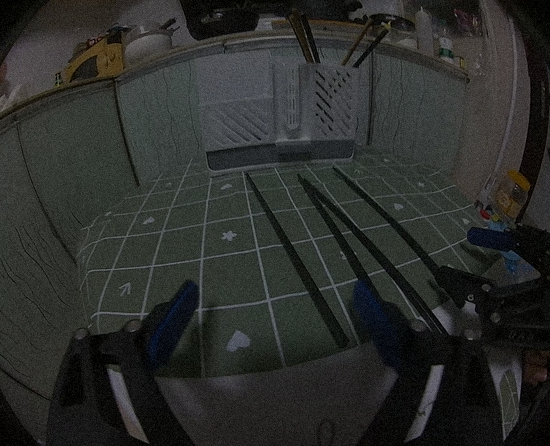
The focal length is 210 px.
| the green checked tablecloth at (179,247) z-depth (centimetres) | 18.3 |
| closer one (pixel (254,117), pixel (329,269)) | pixel (329,269) |
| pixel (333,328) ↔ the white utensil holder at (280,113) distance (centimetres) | 27.2 |
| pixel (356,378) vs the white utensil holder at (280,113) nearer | pixel (356,378) |
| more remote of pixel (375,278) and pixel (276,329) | pixel (375,278) |
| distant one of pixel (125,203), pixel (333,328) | pixel (125,203) |
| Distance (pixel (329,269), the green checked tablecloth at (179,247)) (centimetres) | 13.4 |
